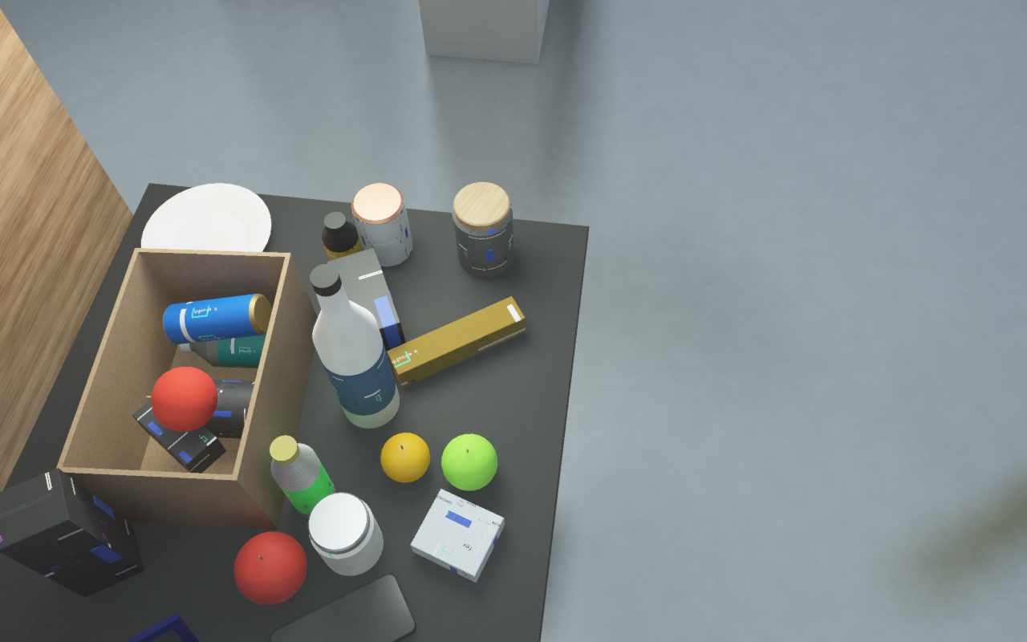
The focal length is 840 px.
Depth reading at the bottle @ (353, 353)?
953 mm
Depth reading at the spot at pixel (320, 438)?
1109 mm
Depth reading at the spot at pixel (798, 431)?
1843 mm
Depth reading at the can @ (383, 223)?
1160 mm
